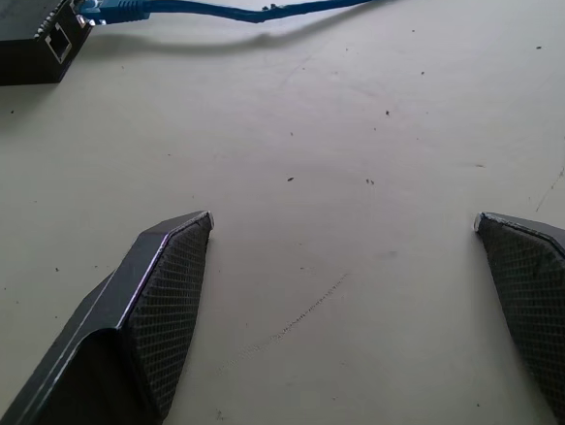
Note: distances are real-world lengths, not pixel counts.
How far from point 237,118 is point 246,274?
0.06 m

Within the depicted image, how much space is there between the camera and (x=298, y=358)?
0.292 feet

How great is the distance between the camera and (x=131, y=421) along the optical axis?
68 mm

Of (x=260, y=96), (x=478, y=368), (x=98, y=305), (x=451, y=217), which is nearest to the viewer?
(x=98, y=305)

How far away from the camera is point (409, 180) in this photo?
0.12 metres

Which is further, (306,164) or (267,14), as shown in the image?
(267,14)

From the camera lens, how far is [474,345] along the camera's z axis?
0.291ft

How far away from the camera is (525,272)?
79 mm

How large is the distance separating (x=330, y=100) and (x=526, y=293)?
0.289 feet

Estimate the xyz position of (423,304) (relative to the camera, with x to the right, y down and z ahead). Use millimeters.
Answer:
(35, 23, 95)

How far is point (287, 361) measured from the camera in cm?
8.9

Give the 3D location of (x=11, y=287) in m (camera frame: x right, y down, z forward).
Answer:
(-0.074, 0.020, 0.103)

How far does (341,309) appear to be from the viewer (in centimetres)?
9.5

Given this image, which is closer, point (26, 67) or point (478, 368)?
point (478, 368)

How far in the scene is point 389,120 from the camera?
130 mm

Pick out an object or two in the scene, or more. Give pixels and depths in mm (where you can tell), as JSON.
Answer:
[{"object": "blue Ethernet cable", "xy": [266, 12]}, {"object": "small black box", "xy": [29, 28], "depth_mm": 150}]

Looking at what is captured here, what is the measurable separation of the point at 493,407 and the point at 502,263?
3.1 centimetres

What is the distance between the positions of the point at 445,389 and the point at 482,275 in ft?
0.10
